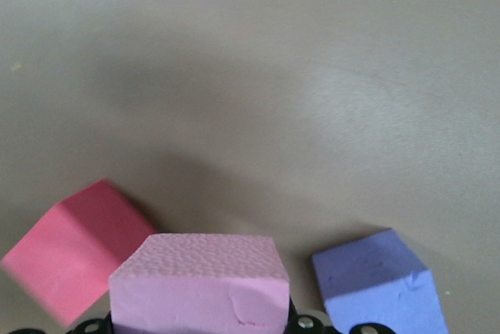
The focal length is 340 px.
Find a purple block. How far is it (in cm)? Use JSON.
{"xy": [383, 292], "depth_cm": 19.3}
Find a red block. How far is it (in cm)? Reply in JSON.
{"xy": [70, 260], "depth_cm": 20.5}
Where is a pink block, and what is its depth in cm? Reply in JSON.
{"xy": [197, 305], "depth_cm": 10.9}
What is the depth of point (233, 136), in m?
0.24
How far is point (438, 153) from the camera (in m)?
0.23
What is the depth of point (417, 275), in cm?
18.9
